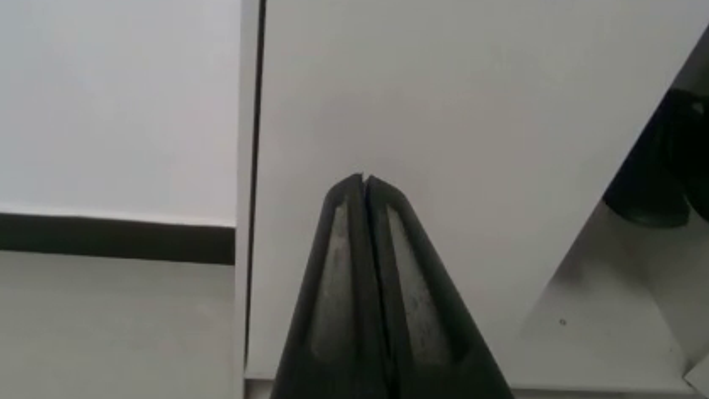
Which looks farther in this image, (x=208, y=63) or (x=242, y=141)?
(x=208, y=63)

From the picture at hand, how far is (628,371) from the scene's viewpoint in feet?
2.085

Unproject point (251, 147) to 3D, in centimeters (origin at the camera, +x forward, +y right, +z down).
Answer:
(33.4, -6.3, -3.1)

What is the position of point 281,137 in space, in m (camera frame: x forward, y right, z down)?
(0.336, -0.045, -0.038)

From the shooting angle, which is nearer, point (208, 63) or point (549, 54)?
point (549, 54)

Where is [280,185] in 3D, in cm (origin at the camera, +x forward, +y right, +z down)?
(36.2, -4.9, -1.0)

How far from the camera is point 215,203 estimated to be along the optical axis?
2.473 ft

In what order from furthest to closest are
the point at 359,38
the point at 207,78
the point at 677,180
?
the point at 207,78, the point at 677,180, the point at 359,38

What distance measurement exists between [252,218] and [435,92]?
0.488 feet

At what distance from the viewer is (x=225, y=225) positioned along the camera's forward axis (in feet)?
2.557

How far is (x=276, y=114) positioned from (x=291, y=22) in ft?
0.183

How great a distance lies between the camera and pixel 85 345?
69.1 cm

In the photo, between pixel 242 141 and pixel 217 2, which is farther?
pixel 217 2

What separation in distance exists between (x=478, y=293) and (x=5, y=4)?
55.6 cm

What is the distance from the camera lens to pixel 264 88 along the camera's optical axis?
0.312 metres

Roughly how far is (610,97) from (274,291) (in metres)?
0.270

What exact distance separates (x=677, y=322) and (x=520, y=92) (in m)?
0.486

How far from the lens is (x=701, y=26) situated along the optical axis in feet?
1.061

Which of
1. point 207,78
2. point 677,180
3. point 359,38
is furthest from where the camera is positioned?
point 207,78

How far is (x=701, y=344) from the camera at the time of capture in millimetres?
631

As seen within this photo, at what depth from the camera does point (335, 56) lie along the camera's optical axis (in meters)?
0.306

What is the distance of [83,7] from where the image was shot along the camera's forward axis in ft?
1.873

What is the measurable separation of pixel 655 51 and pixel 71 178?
668 millimetres
